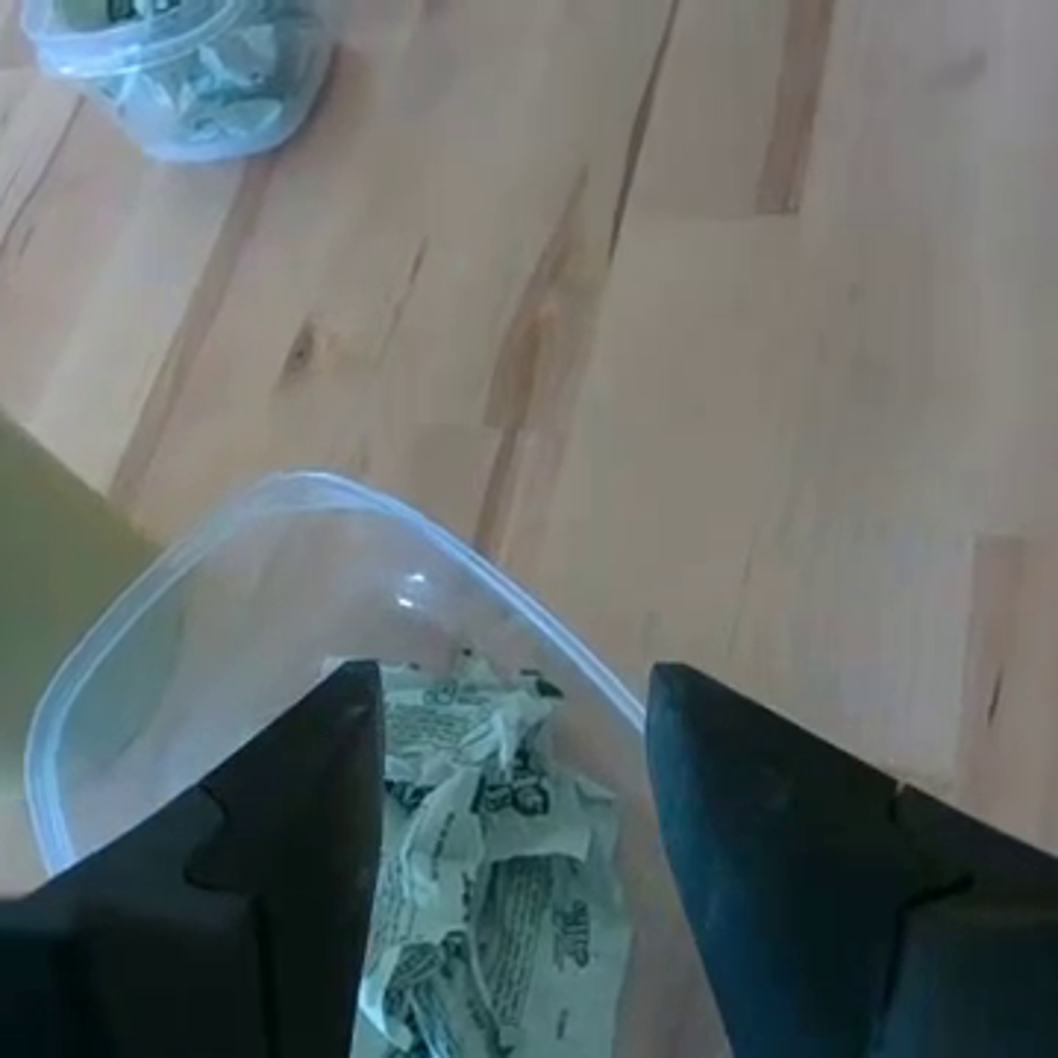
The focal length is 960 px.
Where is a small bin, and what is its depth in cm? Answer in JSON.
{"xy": [204, 69], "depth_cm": 28.0}
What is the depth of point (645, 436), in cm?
21.9
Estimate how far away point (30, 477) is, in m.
0.199
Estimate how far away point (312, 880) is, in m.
0.070
